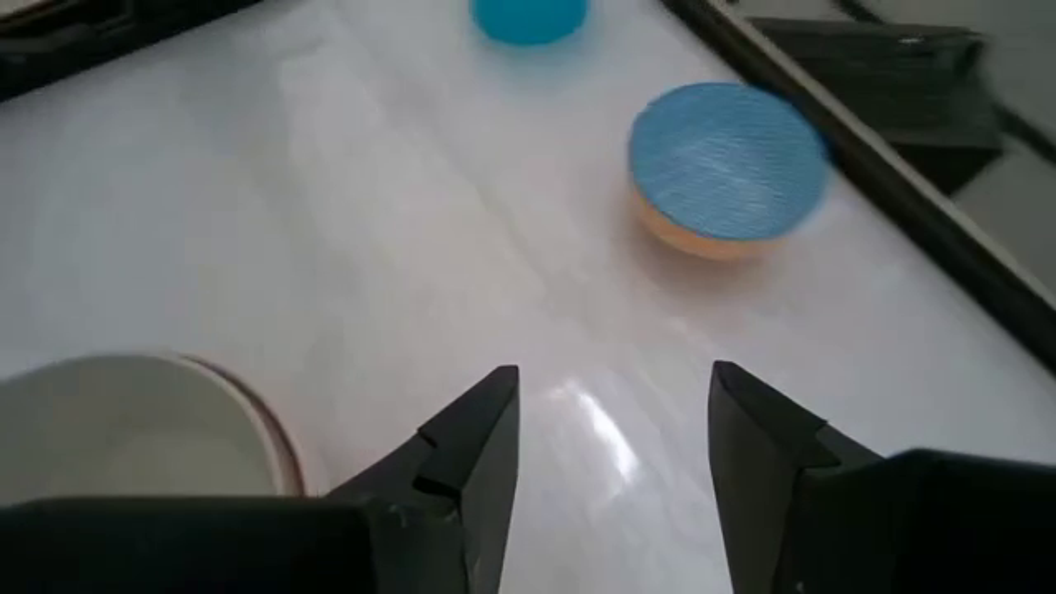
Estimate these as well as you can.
For the lighter blue bowl located at (726, 157), the width is 11.5 cm.
